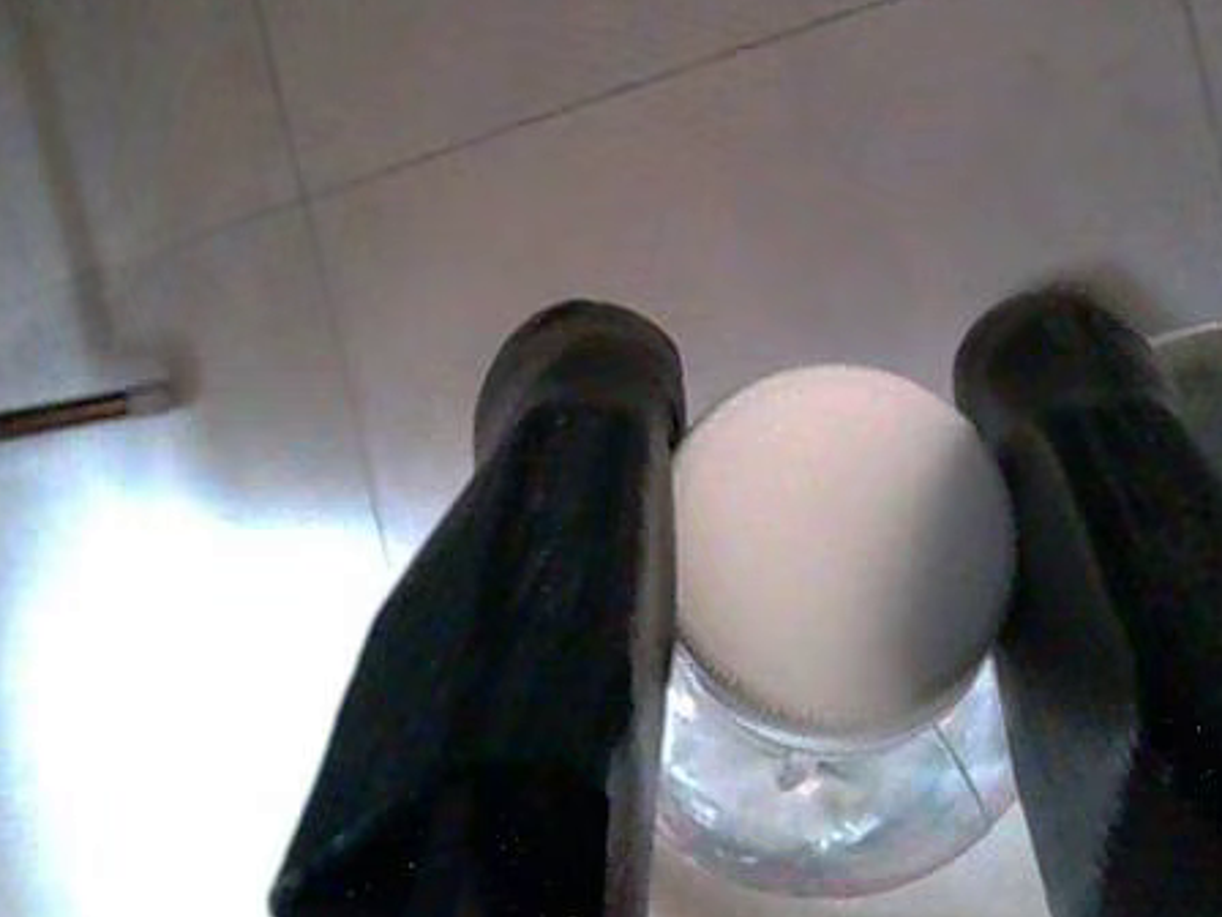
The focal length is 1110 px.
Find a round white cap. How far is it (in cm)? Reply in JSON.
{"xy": [841, 500], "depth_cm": 8.2}
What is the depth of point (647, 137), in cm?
66.8
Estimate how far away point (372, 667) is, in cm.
6.2
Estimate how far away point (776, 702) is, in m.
0.076
